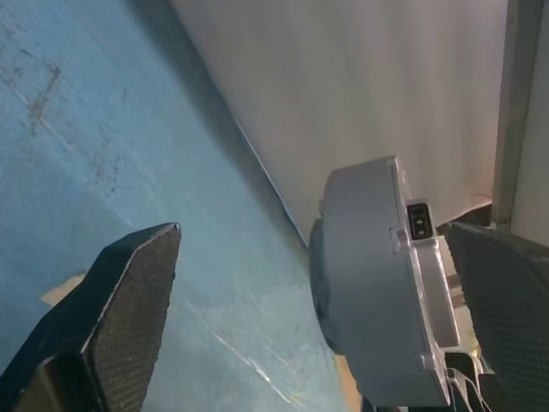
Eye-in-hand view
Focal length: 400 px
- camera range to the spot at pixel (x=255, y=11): 462 millimetres
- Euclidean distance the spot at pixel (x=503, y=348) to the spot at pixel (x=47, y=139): 200 millimetres
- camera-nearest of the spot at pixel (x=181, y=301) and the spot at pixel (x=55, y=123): the spot at pixel (x=55, y=123)
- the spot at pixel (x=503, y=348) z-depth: 81 millimetres
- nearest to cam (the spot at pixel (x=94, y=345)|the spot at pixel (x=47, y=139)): the spot at pixel (x=94, y=345)
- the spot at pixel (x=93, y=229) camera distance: 196 millimetres
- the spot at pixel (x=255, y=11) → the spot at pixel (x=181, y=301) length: 362 millimetres
